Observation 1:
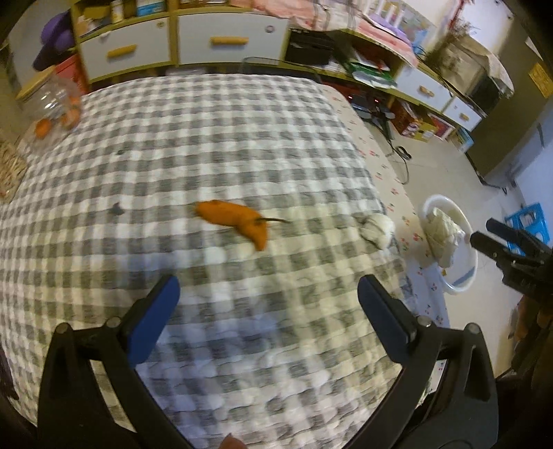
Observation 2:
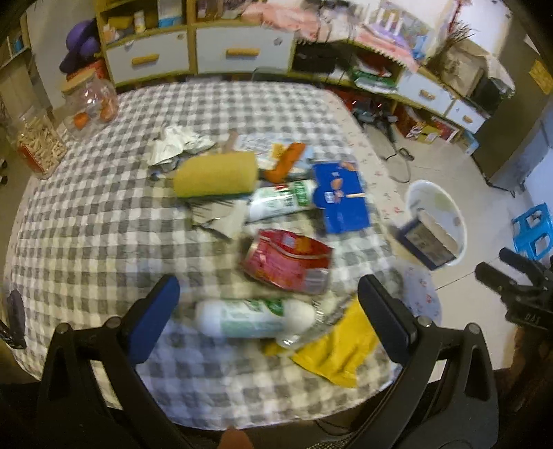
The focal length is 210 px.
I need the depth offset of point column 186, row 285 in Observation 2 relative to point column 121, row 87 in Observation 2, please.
-451 mm
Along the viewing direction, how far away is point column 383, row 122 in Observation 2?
890 mm
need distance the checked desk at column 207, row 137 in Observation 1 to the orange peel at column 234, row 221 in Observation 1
129 mm
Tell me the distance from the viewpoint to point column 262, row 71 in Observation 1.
685 mm
